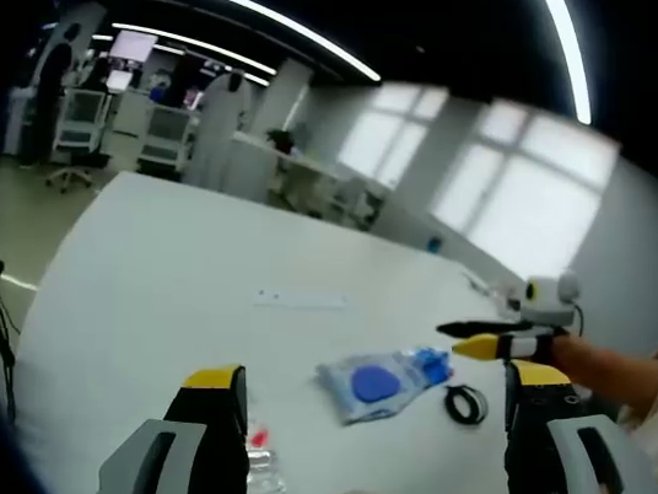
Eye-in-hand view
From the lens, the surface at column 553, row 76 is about 160 cm away.
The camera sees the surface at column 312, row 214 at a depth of 325 cm.
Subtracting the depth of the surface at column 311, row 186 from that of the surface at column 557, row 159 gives -172 cm.
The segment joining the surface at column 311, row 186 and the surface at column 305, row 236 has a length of 263 cm.
